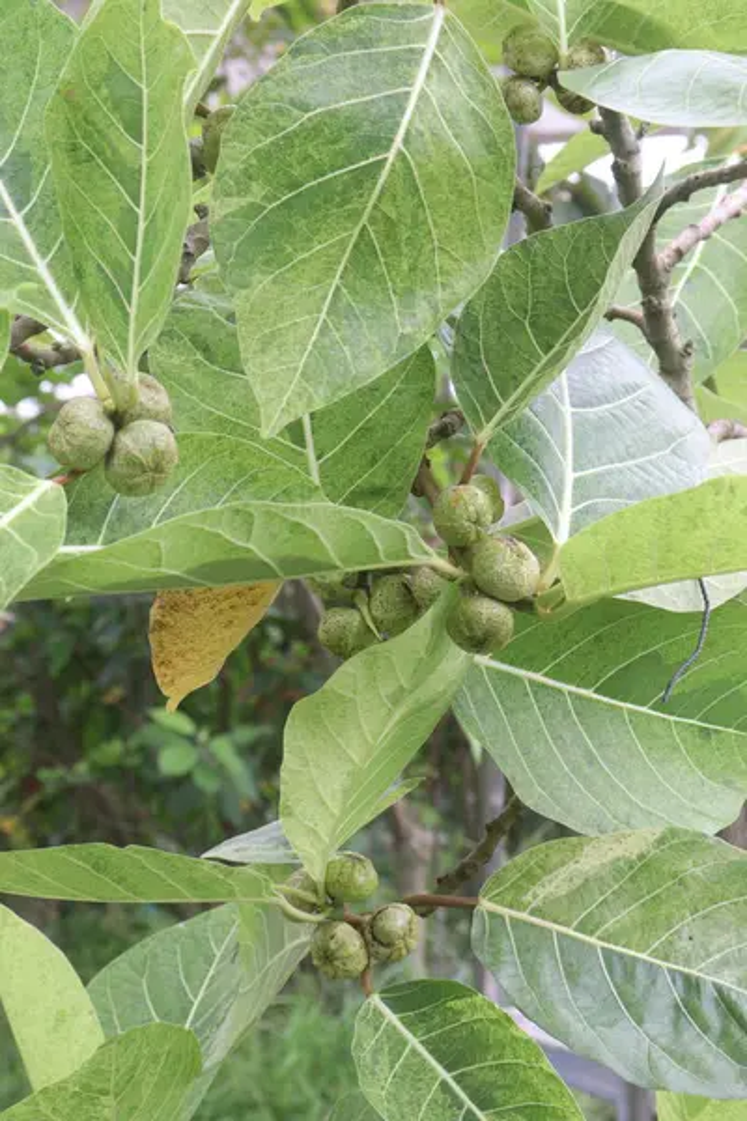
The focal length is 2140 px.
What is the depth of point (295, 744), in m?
0.671
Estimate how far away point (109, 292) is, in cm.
61.2
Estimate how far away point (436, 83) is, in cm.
62.1
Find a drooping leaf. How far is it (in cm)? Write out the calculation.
Pixel: (363, 733)
Edge pixels: (292, 841), (452, 591)
Span in pixels = sqrt((452 - 292)^2 + (841 - 591)^2) = 297 px
True span ≈ 9.3 cm
Depth = focal length * true span / span in pixels = 2140 * 9.3 / 297 = 67.0 cm
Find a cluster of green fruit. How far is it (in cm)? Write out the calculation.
Pixel: (350, 931)
Edge pixels: (294, 873), (398, 961)
Span in pixels = sqrt((398 - 294)^2 + (961 - 873)^2) = 136 px
True span ≈ 4.7 cm
Depth = focal length * true span / span in pixels = 2140 * 4.7 / 136 = 74.0 cm
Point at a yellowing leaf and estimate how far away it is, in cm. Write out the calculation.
Pixel: (202, 632)
Edge pixels: (155, 677), (281, 581)
Span in pixels = sqrt((281 - 155)^2 + (677 - 581)^2) = 158 px
True span ≈ 5.2 cm
Depth = focal length * true span / span in pixels = 2140 * 5.2 / 158 = 70.4 cm
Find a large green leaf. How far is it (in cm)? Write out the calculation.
Pixel: (238, 548)
Edge pixels: (25, 589), (413, 529)
Span in pixels = sqrt((413 - 25)^2 + (589 - 529)^2) = 393 px
True span ≈ 10.8 cm
Depth = focal length * true span / span in pixels = 2140 * 10.8 / 393 = 58.8 cm
